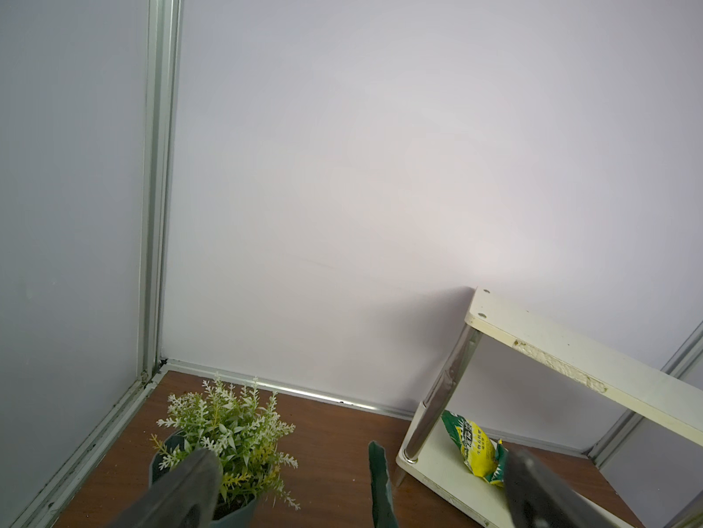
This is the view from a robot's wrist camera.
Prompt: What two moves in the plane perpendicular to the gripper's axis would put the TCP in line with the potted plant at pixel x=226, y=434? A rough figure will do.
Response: Left by 14 cm, down by 19 cm.

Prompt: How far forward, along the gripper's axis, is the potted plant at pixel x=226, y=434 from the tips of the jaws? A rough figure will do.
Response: About 16 cm.

